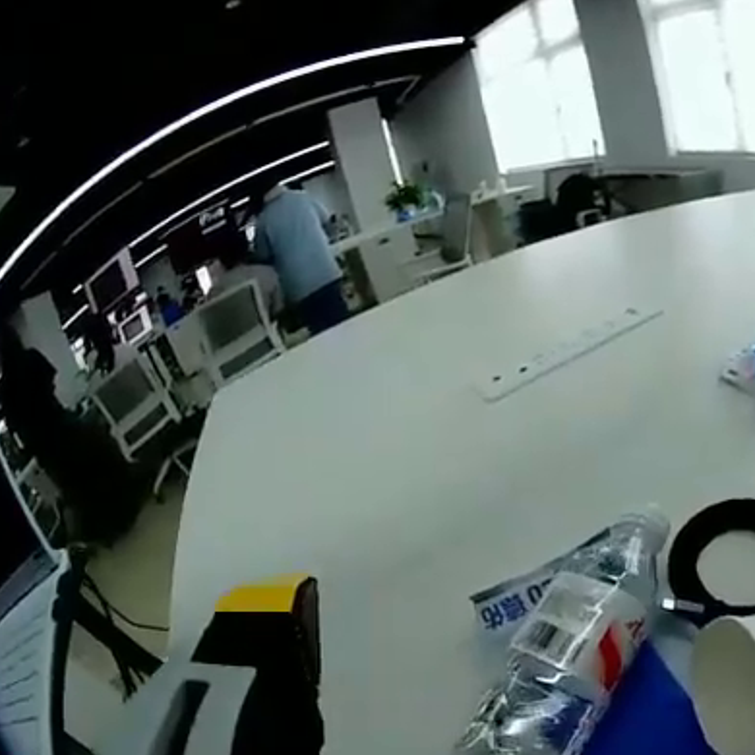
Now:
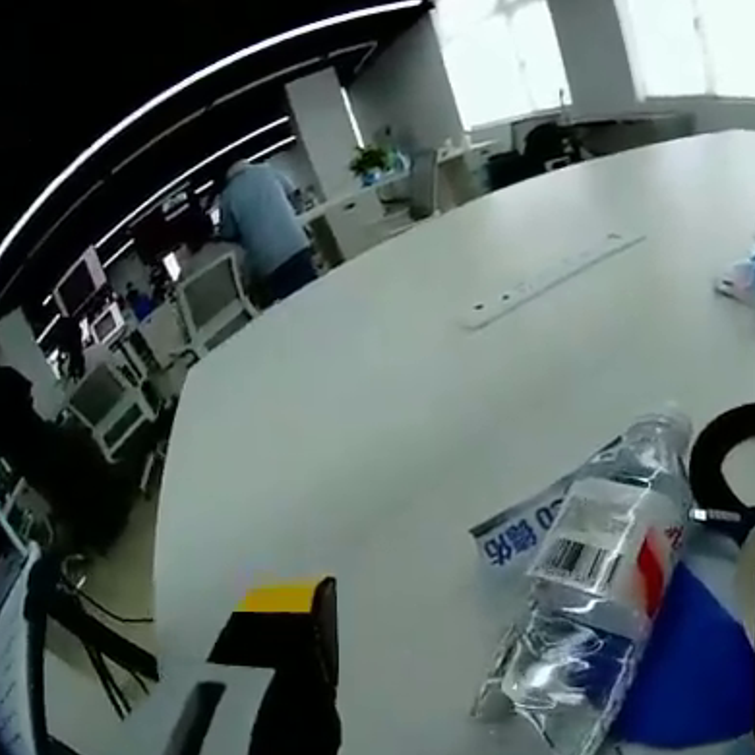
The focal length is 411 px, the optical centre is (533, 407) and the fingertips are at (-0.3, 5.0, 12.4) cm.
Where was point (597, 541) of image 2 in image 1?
[568, 626]
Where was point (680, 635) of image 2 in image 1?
[638, 702]
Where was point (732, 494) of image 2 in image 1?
[702, 586]
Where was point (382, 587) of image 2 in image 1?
[387, 636]
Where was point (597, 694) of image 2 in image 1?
[559, 743]
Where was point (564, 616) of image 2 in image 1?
[536, 683]
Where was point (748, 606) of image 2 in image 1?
[699, 683]
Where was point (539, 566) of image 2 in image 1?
[519, 640]
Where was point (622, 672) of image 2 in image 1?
[579, 730]
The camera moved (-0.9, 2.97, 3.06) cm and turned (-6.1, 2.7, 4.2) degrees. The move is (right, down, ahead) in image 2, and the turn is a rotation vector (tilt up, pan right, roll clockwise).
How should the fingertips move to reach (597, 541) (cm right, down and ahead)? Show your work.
Same point in image 1: (568, 626)
Lens distortion: too large to triangulate
Depth by eye ≈ 14.5 cm
Right of the camera ≈ 2.4 cm
Down from the camera ≈ 5.0 cm
From the fingertips = (right, down, depth) - fingertips = (2.4, 5.0, 14.5) - (-0.3, 5.0, 12.4) = (2.7, 0.0, 2.1) cm
Is that point where the fingertips would close? no
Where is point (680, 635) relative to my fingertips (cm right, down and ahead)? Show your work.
Same point in image 1: (638, 702)
Lens distortion: too large to triangulate
Depth by eye ≈ 15.5 cm
Right of the camera ≈ 6.6 cm
Down from the camera ≈ 10.2 cm
From the fingertips = (right, down, depth) - fingertips = (6.6, 10.2, 15.5) - (-0.3, 5.0, 12.4) = (6.9, 5.2, 3.1) cm
Is that point where the fingertips would close? no
